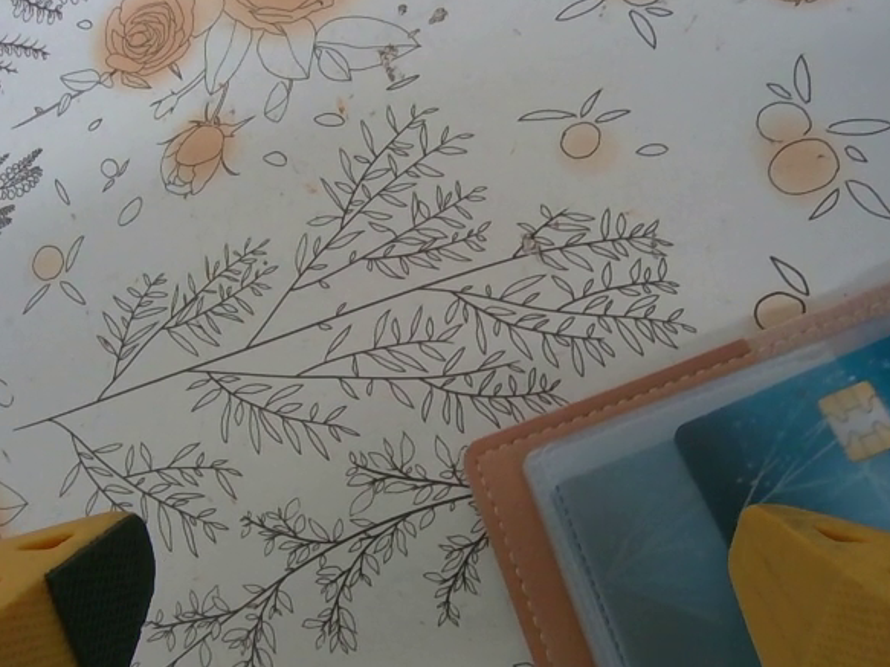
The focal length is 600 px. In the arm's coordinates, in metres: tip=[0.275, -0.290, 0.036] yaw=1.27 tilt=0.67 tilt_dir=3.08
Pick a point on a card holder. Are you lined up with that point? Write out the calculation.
Card holder: pixel (496, 457)
Where the gripper would land if lowered straight down: (465, 517)
Error right in the image ~ 0.007 m
Error up in the image ~ 0.012 m
Image right, in the arm's axes = (cos(yaw), sin(yaw)) = (cos(1.27), sin(1.27)) = (0.296, 0.955)
Image up, in the arm's axes = (-sin(yaw), cos(yaw)) = (-0.955, 0.296)
Move = error right * image right + error up * image up = 0.007 * (0.296, 0.955) + 0.012 * (-0.955, 0.296) = (-0.009, 0.010) m
Target = tip + move = (0.275, -0.290) + (-0.009, 0.010) = (0.266, -0.280) m
Length of the move = sqrt((-0.009)**2 + 0.010**2) = 0.013 m
Lined up (within 0.02 m)? 0.013 < 0.02, so yes
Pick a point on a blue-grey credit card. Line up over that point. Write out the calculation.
Blue-grey credit card: pixel (825, 441)
Where the gripper would land if lowered straight down: (465, 517)
Error right in the image ~ 0.064 m
Error up in the image ~ 0.014 m
Image right, in the arm's axes = (cos(yaw), sin(yaw)) = (cos(1.27), sin(1.27)) = (0.296, 0.955)
Image up, in the arm's axes = (-sin(yaw), cos(yaw)) = (-0.955, 0.296)
Move = error right * image right + error up * image up = 0.064 * (0.296, 0.955) + 0.014 * (-0.955, 0.296) = (0.006, 0.065) m
Target = tip + move = (0.275, -0.290) + (0.006, 0.065) = (0.281, -0.225) m
Length of the move = sqrt(0.006**2 + 0.065**2) = 0.065 m
Lined up before moving (within 0.02 m)? 0.065 >= 0.02, so no
